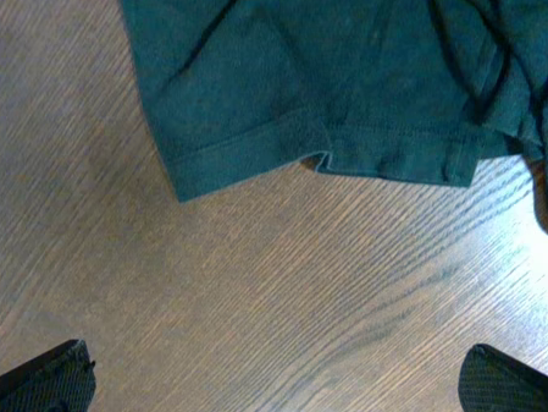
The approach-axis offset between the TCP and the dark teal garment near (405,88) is 133 millimeters.
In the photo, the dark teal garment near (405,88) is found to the right of the gripper.
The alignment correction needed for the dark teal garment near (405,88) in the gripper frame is 64 millimeters to the right and 48 millimeters up.
